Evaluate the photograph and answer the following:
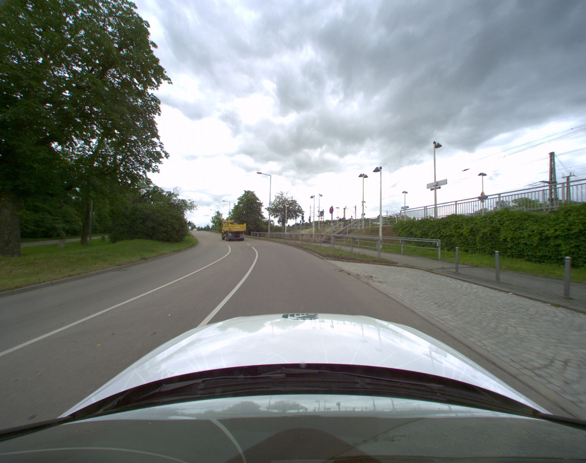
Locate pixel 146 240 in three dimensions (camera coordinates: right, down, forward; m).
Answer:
(-12.81, 0.83, 18.61)

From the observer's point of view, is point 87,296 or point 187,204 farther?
point 187,204

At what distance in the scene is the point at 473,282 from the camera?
20.7ft

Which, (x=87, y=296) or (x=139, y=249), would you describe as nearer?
(x=87, y=296)

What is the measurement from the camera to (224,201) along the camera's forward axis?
222 ft

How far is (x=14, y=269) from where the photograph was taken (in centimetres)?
815

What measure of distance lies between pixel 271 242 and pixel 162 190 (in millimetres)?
17665

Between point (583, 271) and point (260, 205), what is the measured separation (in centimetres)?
5144

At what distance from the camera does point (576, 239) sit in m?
9.05

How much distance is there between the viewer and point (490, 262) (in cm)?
1000

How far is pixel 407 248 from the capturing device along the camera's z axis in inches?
605

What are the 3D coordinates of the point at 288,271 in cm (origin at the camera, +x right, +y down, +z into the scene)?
(-33, 160, 864)

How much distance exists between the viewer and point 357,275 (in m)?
7.54

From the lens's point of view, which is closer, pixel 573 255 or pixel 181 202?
pixel 573 255

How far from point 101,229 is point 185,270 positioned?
42.7m

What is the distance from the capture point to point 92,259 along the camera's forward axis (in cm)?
1048

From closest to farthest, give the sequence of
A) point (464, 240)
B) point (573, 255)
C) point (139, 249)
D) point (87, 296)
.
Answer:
1. point (87, 296)
2. point (573, 255)
3. point (464, 240)
4. point (139, 249)

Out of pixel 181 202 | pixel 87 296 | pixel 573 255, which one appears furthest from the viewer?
pixel 181 202

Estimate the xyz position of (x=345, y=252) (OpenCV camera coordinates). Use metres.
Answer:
(2.86, 1.31, 13.08)

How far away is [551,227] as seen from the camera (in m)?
9.68

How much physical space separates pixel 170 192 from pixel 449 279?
188 ft

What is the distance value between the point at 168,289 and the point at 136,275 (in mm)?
3652

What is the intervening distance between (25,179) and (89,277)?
605cm
